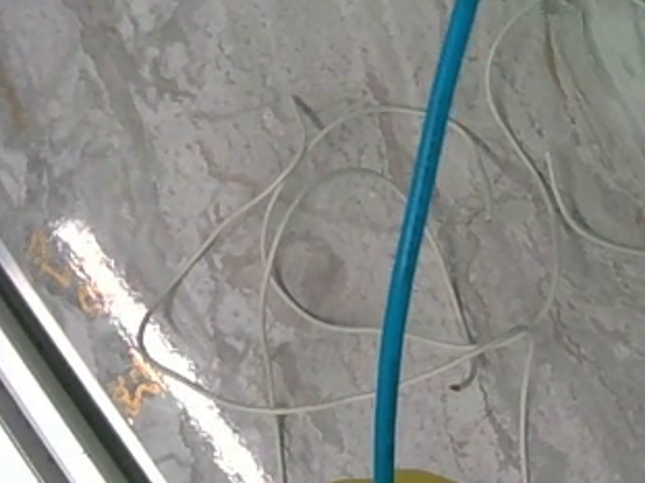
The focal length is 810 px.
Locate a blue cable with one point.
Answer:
[436, 127]

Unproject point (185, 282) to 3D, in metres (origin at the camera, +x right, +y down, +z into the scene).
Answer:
(-0.044, 0.013, 0.267)

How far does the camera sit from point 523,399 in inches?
9.54

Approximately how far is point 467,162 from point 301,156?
53 mm

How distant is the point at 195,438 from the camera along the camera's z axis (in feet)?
0.857

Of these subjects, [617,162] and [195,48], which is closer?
[617,162]

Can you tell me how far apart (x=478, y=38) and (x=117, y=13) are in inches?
4.87

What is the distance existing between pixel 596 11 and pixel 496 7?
31 mm

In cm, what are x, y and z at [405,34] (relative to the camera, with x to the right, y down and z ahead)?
(2.7, -6.8, 26.1)

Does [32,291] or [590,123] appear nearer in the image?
[590,123]

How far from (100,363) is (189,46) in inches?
4.29

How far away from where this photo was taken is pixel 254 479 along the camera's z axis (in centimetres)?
25.7

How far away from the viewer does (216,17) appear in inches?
10.77

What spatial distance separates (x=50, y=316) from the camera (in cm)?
27.4

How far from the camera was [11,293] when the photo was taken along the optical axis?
0.278 m

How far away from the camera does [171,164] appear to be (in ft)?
0.891

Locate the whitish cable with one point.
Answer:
[446, 341]

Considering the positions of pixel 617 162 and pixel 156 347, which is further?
pixel 156 347

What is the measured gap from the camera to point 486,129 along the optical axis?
253 millimetres
